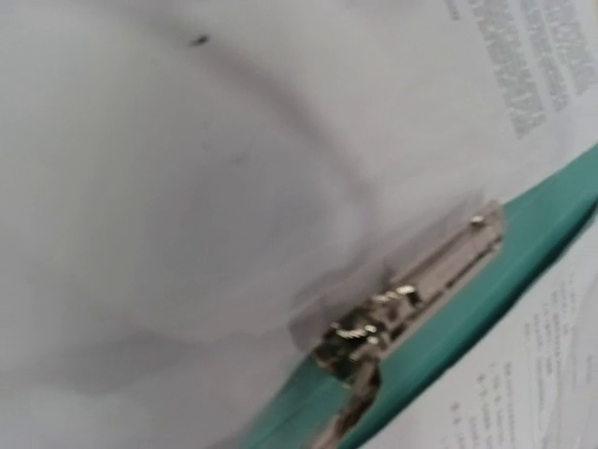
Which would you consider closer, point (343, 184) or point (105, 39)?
point (105, 39)

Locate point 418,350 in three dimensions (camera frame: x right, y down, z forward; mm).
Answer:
(43, 44, 159)

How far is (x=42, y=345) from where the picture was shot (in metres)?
0.091

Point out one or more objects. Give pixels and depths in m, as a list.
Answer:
- folder (533,234): 0.195 m
- silver clip (403,310): 0.141 m

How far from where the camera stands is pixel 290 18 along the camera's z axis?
0.114m

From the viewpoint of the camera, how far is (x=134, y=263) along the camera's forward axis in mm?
100

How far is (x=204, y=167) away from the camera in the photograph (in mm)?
107

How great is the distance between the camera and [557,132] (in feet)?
0.639

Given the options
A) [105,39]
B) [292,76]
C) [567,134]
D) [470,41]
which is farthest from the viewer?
[567,134]

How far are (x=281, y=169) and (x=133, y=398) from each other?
66 mm

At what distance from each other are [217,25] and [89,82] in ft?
0.106

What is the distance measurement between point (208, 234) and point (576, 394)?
26.3cm

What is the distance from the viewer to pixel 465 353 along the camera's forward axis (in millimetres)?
176

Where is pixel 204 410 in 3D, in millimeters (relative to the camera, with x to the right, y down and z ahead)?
(-23, 47, 115)

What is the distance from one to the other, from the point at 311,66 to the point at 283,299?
2.40 inches

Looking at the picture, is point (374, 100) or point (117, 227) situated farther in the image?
point (374, 100)

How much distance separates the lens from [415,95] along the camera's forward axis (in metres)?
0.142

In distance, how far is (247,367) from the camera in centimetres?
12.1
